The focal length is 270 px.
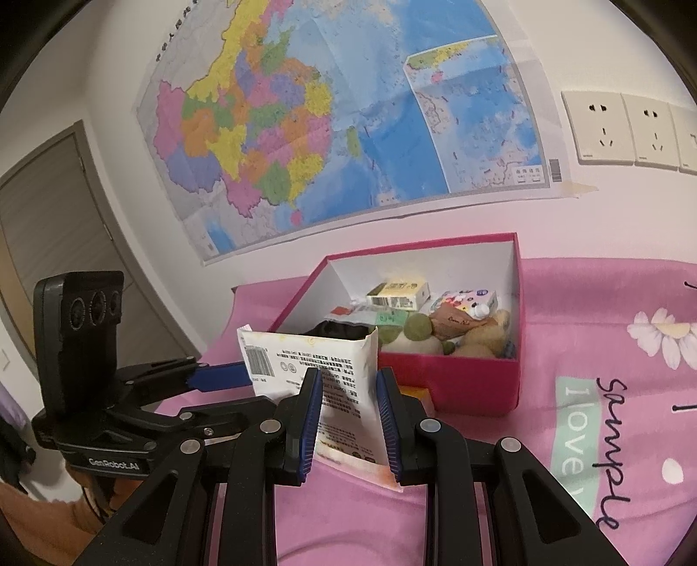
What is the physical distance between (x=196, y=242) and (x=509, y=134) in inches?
32.31

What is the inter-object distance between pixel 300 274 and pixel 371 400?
0.466 m

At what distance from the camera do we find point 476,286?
0.325 metres

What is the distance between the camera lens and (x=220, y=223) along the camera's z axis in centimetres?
58.8

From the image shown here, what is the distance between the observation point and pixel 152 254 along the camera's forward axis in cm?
104.0

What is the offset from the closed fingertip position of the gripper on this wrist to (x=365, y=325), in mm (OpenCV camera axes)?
(14, -15, 164)

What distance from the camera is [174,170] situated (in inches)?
21.69

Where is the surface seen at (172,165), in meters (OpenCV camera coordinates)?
(-0.488, -0.387, 0.540)

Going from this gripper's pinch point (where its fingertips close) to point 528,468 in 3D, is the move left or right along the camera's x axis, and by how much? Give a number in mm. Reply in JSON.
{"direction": "right", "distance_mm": 48}

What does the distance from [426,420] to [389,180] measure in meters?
0.327

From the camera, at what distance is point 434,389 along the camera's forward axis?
0.717 feet

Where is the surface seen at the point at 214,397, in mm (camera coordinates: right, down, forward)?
(-240, 160, 411)

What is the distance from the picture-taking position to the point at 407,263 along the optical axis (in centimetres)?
35.4

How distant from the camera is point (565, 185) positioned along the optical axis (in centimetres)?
21.3

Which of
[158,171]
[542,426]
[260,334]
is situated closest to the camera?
[260,334]

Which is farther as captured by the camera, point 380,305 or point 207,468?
point 380,305

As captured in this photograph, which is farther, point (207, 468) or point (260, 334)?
point (260, 334)

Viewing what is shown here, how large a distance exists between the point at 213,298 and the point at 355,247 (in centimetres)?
70.0

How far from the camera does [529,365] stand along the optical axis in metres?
0.236

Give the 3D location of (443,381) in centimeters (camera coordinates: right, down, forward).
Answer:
(7.5, 6.1, 20.4)

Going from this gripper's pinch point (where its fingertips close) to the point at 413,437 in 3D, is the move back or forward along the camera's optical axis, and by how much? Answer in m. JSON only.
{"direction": "back", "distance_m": 0.056}

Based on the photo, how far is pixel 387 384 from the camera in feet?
0.343

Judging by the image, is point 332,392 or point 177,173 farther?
point 177,173

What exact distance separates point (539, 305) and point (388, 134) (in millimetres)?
288

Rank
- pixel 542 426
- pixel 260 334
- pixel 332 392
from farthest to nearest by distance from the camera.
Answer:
pixel 542 426 > pixel 260 334 > pixel 332 392

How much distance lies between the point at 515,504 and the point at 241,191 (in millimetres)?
588

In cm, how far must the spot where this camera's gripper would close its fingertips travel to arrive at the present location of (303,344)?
3.1
